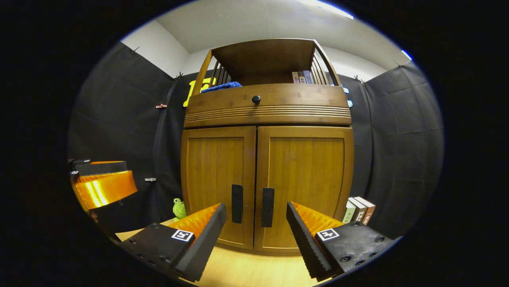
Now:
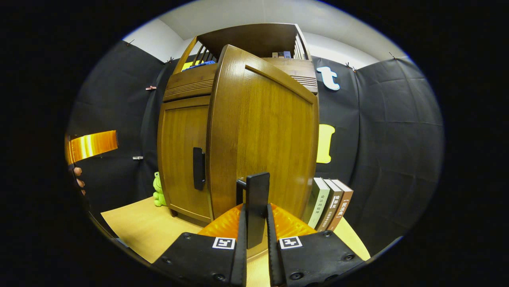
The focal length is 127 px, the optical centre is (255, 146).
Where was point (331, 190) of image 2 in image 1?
[356, 208]
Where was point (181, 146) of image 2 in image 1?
[213, 180]
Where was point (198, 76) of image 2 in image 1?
[226, 101]
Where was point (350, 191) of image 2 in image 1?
[373, 206]
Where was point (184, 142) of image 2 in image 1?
[216, 175]
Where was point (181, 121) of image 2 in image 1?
[211, 152]
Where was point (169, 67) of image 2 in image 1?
[179, 84]
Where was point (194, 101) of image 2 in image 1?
[225, 131]
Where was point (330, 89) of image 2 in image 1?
hidden
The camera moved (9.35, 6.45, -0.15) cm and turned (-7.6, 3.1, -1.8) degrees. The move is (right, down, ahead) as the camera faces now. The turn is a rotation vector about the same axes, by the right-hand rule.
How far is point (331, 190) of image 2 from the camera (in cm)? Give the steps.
Match in image 1: (356, 208)
Lens distortion: too large to triangulate
Estimated depth ≈ 38.6 cm
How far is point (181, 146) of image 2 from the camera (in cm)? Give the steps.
Match in image 1: (213, 180)
Lens distortion: too large to triangulate
Estimated depth ≈ 38.2 cm
